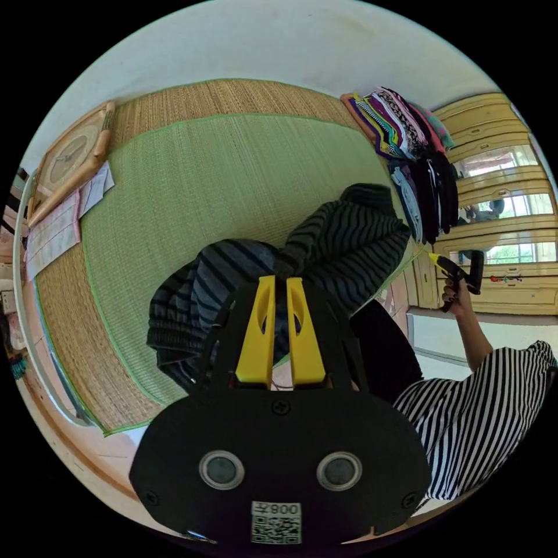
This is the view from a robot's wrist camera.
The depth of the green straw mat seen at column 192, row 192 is 28 cm.
